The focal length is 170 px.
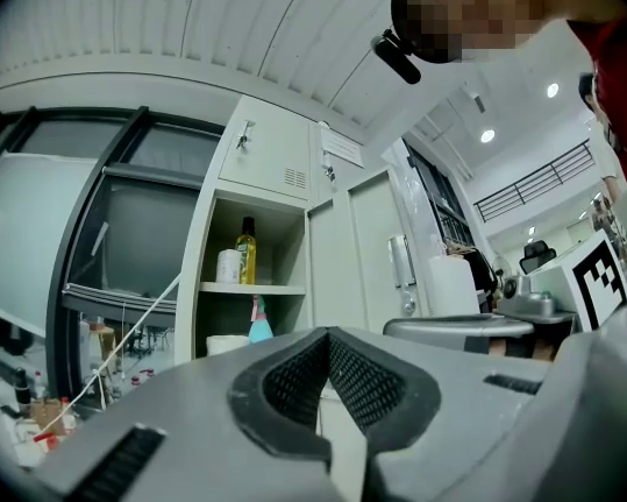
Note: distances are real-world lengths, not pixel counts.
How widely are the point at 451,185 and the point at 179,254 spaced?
23.233ft

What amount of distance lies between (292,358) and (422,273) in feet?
0.840

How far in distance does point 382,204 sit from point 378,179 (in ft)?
0.199

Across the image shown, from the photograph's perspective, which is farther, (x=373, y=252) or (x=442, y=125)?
(x=442, y=125)

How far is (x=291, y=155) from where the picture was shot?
1.743 ft

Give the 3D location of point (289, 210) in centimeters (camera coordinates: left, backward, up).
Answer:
(6.9, -48.3, 11.4)

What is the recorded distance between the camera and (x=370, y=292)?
0.322m

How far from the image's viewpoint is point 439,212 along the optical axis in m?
3.130

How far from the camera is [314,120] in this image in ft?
4.624

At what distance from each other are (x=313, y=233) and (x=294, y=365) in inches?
15.91

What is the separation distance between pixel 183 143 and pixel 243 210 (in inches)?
57.50

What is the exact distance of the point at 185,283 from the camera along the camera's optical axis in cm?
29.5

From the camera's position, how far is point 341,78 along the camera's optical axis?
119.7 centimetres

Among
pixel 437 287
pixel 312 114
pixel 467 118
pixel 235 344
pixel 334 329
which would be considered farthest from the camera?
pixel 467 118

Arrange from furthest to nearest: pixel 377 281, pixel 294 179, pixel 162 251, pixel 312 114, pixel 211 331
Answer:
pixel 312 114
pixel 162 251
pixel 211 331
pixel 294 179
pixel 377 281

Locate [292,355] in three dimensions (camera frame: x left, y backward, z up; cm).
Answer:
(1.1, -8.1, -5.2)

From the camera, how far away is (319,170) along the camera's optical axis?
22.53 inches

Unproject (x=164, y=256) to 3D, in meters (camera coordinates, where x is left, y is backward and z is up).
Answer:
(0.966, -0.957, -0.048)

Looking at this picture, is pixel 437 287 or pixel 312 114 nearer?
pixel 437 287

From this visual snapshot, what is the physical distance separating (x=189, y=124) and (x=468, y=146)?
21.744 feet

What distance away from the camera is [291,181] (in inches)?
19.58

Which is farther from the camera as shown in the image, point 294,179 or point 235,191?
point 294,179

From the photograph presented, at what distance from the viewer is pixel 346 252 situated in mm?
367
